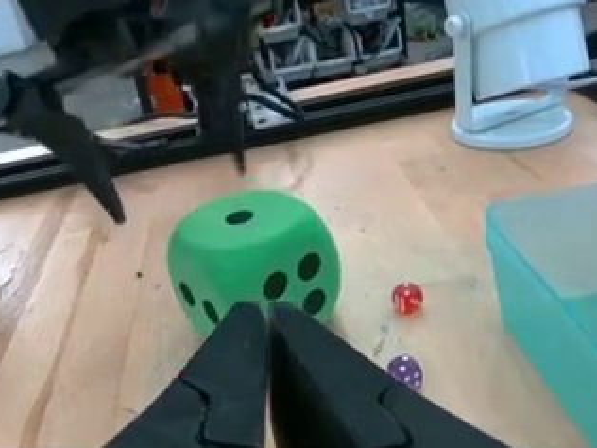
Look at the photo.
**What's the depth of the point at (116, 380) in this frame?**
About 37.3 centimeters

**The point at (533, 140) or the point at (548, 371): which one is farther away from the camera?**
The point at (533, 140)

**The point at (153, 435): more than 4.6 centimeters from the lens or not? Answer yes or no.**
Yes

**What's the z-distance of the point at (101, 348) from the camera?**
About 40.3 centimeters

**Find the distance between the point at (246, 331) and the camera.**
About 9.0 centimeters

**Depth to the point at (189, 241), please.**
About 34.2 centimeters

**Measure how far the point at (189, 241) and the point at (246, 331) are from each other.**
About 25.8 centimeters

